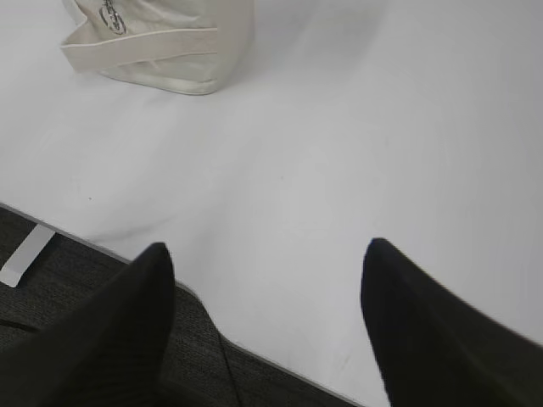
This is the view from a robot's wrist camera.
How long is a straight line from the fingertips to the bag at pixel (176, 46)?
[A] 61.3 cm
[B] 30.6 cm
[C] 7.6 cm
[D] 15.3 cm
[B] 30.6 cm
